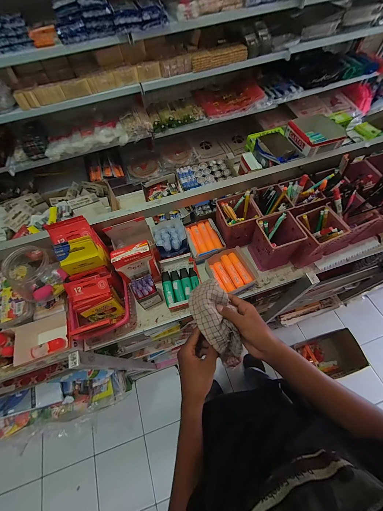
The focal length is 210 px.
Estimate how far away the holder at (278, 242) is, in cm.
59.4
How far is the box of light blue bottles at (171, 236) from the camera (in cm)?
63.2
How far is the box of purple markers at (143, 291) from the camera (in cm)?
56.2
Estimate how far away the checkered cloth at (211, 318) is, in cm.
44.9
